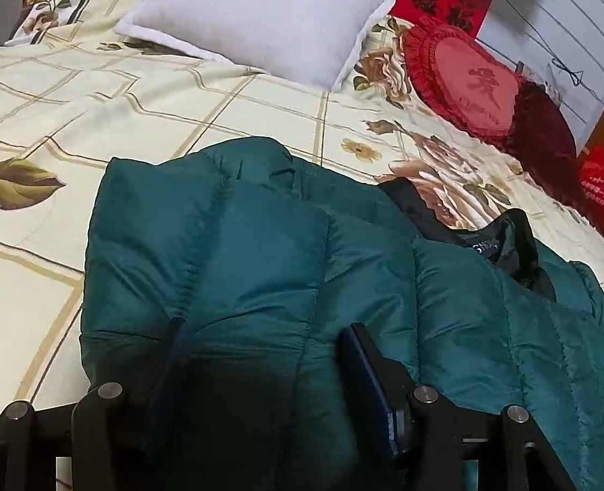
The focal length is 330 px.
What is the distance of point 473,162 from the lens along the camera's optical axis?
1.560ft

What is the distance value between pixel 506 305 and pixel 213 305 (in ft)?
0.443

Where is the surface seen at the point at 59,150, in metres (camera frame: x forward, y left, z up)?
(0.192, 0.177, 0.073)

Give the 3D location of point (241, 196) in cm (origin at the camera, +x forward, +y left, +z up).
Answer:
(12.4, 2.3, 1.9)

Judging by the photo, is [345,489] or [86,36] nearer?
[345,489]

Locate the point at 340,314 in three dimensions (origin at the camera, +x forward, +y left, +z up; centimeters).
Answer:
(10.9, -1.3, -2.3)

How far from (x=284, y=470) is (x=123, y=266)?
0.257 ft

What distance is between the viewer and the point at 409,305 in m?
0.121

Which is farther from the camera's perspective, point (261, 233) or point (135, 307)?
point (261, 233)

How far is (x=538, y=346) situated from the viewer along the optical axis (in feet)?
0.422

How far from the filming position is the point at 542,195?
55.0 centimetres

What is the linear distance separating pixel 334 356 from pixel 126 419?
6.3cm

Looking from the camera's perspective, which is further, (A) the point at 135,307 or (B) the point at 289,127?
(B) the point at 289,127

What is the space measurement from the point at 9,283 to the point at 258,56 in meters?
0.471

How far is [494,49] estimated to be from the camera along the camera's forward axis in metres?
0.774

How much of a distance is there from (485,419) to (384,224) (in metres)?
0.136

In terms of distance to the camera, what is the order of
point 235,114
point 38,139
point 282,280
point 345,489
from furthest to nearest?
point 235,114 > point 38,139 > point 282,280 > point 345,489

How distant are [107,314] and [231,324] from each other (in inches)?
1.53

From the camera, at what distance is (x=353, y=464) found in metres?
0.076

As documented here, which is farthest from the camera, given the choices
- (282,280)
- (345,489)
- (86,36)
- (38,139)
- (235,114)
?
(86,36)

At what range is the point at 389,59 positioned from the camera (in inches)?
28.37

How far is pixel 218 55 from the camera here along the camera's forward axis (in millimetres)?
451

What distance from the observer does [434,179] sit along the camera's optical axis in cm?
35.8
